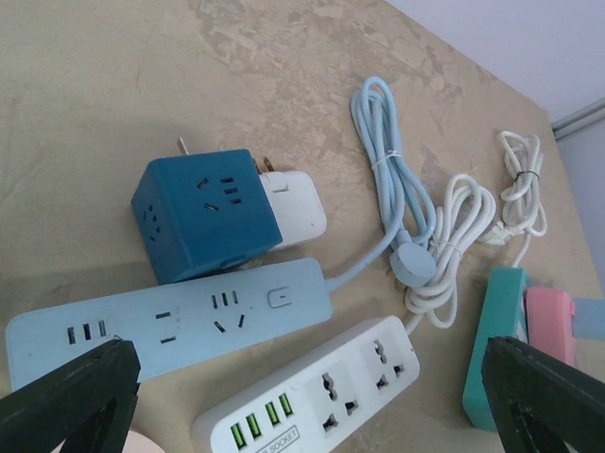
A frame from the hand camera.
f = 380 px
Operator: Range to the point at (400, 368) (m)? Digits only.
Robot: 0.269
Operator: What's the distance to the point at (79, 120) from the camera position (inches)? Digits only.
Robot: 9.1
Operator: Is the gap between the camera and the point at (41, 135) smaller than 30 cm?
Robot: yep
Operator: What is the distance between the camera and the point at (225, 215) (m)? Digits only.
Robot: 0.196
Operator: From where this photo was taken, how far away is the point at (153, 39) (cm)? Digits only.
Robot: 27.9
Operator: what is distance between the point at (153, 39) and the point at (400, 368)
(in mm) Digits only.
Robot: 302
